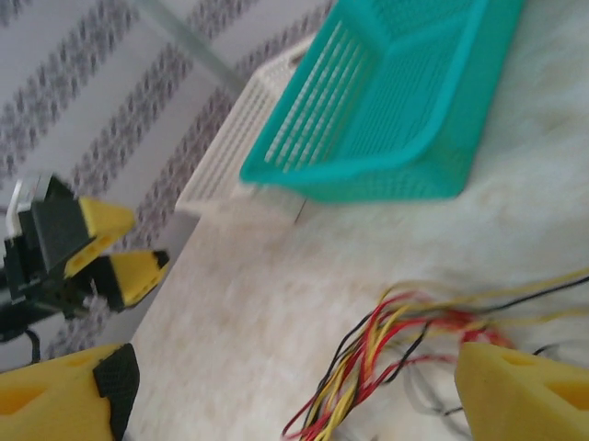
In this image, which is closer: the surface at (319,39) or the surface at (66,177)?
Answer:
the surface at (319,39)
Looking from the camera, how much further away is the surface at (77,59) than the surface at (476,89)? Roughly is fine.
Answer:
35 cm
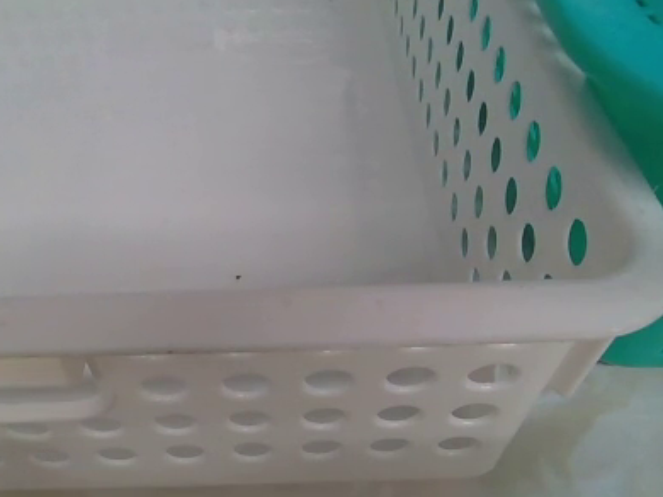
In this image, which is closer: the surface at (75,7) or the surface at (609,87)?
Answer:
the surface at (609,87)
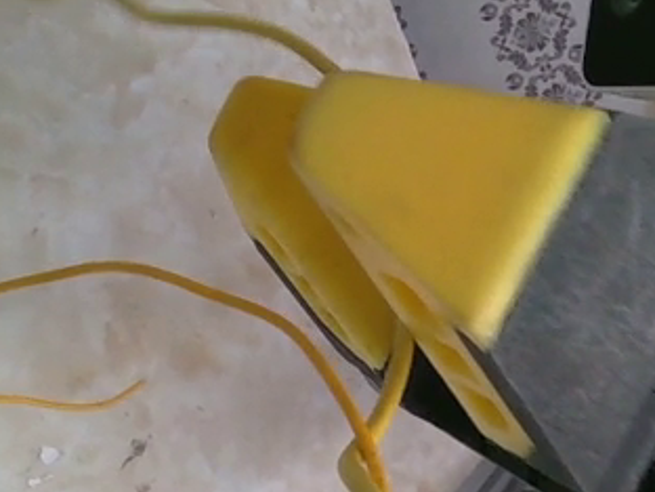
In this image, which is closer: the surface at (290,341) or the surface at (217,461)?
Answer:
the surface at (217,461)
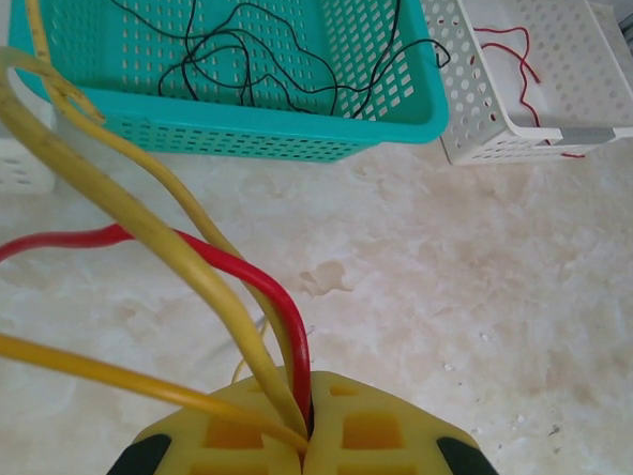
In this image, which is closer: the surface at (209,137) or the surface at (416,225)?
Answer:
the surface at (209,137)
